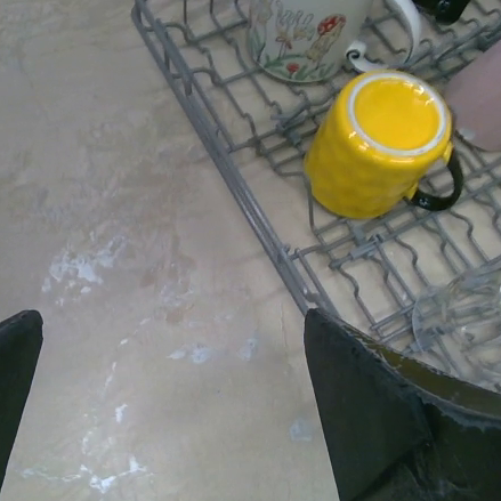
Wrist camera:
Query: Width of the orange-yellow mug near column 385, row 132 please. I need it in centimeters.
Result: 10.0 centimeters
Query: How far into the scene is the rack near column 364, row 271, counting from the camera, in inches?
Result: 14.4 inches
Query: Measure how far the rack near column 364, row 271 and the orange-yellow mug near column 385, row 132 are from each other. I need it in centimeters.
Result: 11.7 centimeters
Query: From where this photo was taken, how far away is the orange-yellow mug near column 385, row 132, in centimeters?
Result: 30.2 centimeters
